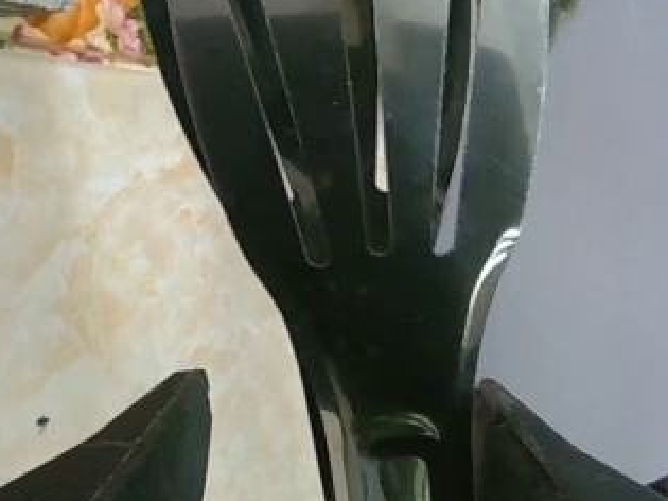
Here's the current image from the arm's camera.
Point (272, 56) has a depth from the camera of 4.3 in.
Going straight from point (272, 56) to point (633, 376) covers 25.8 in.
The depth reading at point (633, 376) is 27.4 in.
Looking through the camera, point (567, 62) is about 27.5 in away.
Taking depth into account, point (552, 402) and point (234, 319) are 15.4 in apart.
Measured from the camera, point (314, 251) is 4.6 in away.
